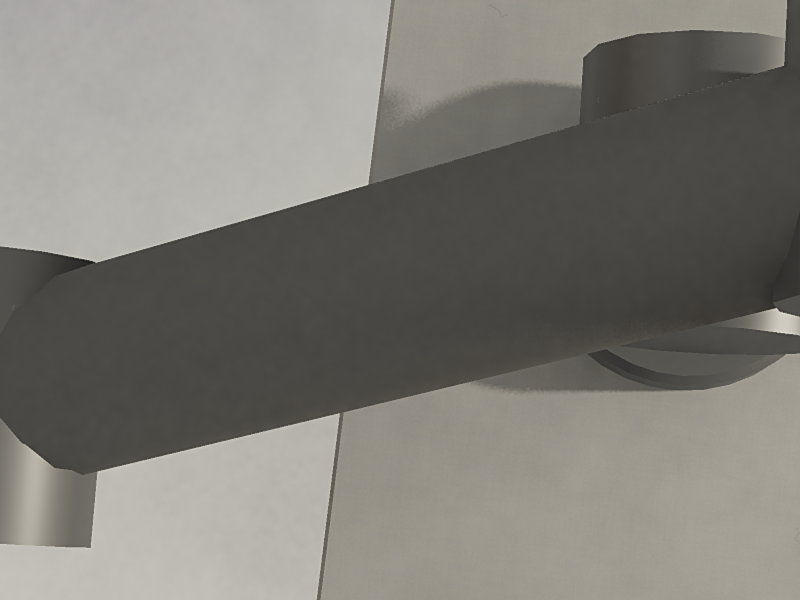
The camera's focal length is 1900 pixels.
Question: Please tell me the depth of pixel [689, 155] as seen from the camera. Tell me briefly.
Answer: From where the picture was taken, pixel [689, 155] is about 0.620 m away.

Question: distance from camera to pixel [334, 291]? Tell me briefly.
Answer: Pixel [334, 291] has a depth from the camera of 0.664 m.

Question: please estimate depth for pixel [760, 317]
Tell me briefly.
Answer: The camera is separated from pixel [760, 317] by 0.703 m.

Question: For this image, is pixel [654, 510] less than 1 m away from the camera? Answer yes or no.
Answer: Yes

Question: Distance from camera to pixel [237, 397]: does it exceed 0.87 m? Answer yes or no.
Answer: No

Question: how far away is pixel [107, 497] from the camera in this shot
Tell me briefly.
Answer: From the lens, pixel [107, 497] is about 1.713 m away.

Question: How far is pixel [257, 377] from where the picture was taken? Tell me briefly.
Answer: Pixel [257, 377] appears at a camera distance of 0.681 m.

